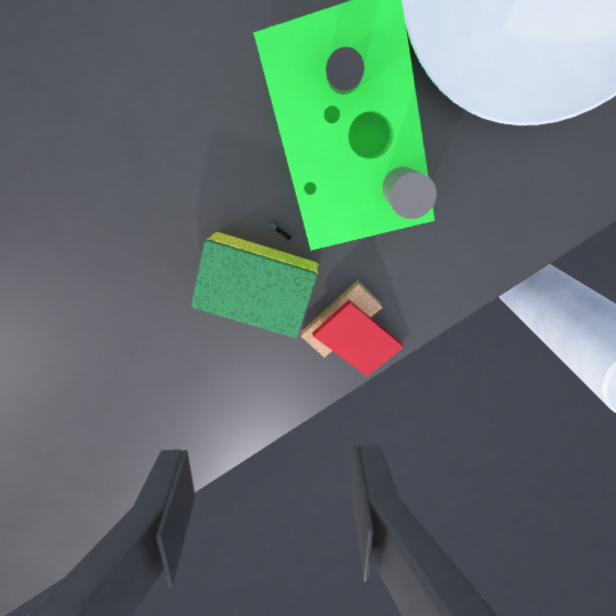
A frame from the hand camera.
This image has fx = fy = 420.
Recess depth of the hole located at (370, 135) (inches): 1.1
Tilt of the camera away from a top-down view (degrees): 23
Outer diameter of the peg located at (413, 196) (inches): 1.2
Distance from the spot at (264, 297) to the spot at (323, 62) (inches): 7.6
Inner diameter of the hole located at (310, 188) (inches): 0.4
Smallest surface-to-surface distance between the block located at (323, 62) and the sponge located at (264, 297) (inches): 1.0
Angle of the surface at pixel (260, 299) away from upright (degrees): 90
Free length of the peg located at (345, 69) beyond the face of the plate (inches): 1.1
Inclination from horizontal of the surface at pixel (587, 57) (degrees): 0
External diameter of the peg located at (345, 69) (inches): 1.0
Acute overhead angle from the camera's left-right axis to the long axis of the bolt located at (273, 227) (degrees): 38
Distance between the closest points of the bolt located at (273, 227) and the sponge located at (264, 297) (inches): 0.5
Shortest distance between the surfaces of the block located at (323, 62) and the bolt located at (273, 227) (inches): 0.8
